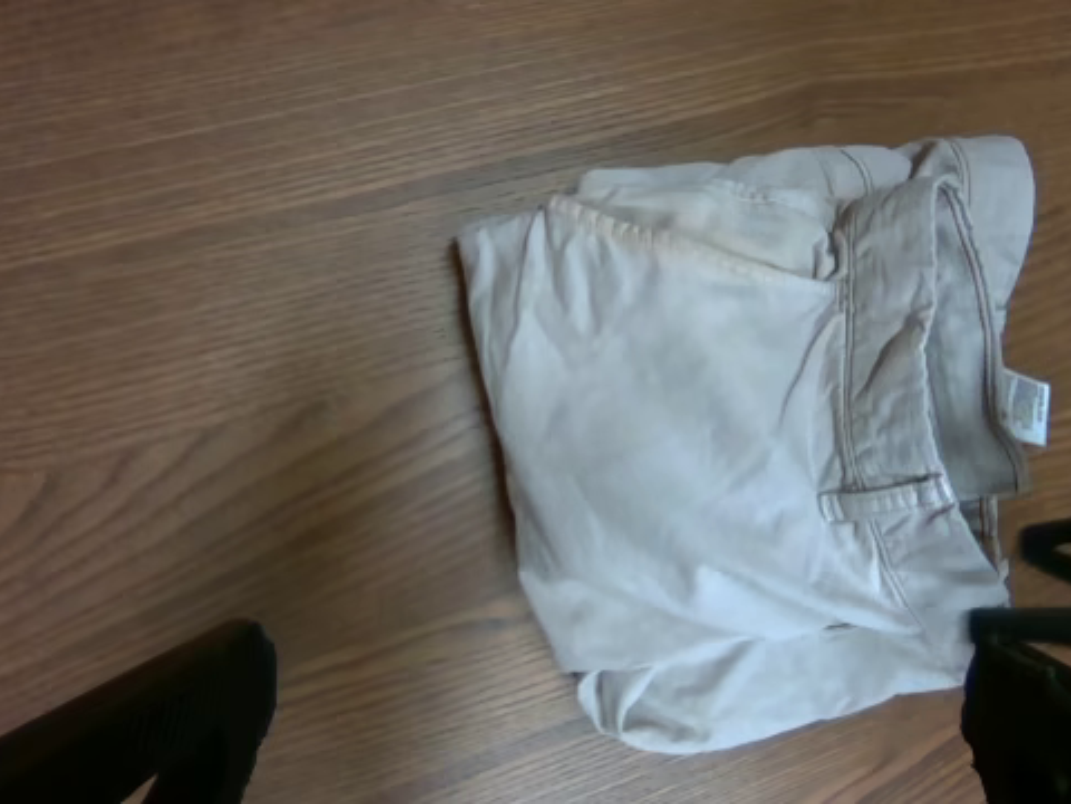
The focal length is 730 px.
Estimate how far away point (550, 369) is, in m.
0.333
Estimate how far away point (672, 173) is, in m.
0.381
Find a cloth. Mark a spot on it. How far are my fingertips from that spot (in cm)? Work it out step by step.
Where the fingertips would meet: pixel (618, 660), depth ≈ 9.5 cm
Cloth: pixel (739, 313), depth ≈ 33.7 cm
Forward = object depth − fingertip depth = 33.7 − 9.5 = 24.2 cm
Right of the fingertips ≈ 5.4 cm
Down from the fingertips ≈ -7.6 cm
Distance = √(forward² + right² + down²) = √(24.2² + 5.4² + (-7.6)²) = 25.9 cm
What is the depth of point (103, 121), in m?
0.326
